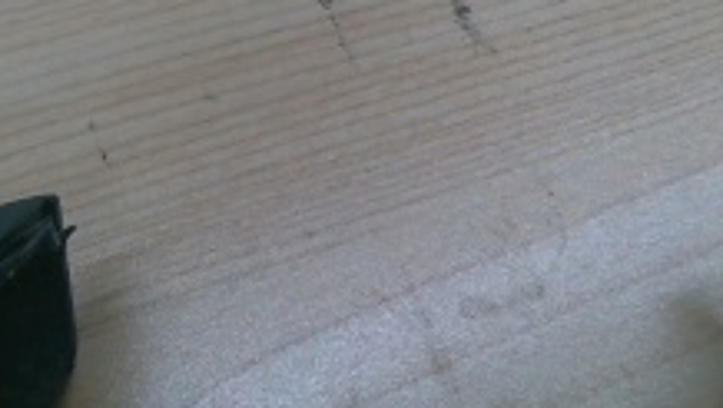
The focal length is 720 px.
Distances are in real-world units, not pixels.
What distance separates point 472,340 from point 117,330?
0.158 feet

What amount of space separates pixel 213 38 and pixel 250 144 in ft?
0.07

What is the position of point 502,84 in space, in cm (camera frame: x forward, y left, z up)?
(11.6, -2.2, 1.9)

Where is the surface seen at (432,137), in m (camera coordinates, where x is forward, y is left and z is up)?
(0.111, -0.011, 0.010)

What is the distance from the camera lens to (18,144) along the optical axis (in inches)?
4.28

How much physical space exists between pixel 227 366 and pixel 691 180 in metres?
0.07

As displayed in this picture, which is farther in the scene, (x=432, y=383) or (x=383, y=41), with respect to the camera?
(x=383, y=41)

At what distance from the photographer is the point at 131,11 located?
12.0 centimetres

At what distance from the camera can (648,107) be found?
115mm

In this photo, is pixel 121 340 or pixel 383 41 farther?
pixel 383 41

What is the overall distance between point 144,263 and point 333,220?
0.091 ft

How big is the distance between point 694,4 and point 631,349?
0.06 m

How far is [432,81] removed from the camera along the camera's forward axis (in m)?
0.12

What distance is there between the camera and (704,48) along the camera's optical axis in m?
0.12

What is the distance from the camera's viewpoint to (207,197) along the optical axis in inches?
4.16

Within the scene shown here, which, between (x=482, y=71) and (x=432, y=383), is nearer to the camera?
(x=432, y=383)

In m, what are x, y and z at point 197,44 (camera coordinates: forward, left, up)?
(0.117, 0.027, 0.027)

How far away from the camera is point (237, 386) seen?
0.09 meters

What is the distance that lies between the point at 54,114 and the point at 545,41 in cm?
8.1

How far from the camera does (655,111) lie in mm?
114

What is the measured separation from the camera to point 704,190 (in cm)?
10.9
